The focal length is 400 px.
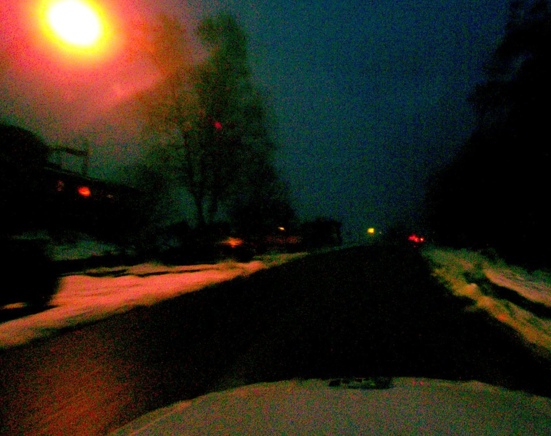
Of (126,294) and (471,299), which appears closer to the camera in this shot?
(471,299)

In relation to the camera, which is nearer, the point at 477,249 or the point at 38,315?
the point at 38,315

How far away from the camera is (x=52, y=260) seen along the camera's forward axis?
907cm

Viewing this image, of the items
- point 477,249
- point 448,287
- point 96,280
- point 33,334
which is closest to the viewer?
point 33,334

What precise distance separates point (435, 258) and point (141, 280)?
479 inches

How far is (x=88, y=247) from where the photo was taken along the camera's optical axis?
826 inches

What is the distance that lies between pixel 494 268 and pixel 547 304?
5.58 m

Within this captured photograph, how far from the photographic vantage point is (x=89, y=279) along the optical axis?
15.2 metres

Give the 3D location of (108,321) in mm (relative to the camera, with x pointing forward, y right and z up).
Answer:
(7686, -2794, -1795)

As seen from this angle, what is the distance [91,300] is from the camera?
951cm

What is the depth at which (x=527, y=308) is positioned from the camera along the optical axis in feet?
18.9

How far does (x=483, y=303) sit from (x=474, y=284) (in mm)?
1799

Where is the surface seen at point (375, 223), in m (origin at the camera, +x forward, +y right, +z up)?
(61.56, 16.16, -0.98)

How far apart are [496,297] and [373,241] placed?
56.0 meters

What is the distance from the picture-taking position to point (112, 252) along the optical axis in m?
20.2

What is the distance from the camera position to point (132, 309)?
8418mm

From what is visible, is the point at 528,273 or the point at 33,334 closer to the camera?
the point at 33,334

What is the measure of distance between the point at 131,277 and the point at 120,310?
668 centimetres

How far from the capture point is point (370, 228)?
61932mm

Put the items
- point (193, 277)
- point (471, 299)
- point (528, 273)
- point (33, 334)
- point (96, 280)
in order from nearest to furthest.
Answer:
point (33, 334)
point (471, 299)
point (528, 273)
point (193, 277)
point (96, 280)

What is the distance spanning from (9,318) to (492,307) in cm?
814

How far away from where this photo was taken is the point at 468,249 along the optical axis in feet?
69.3

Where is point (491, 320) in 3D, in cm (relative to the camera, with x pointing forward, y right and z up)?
(586, 351, -165)
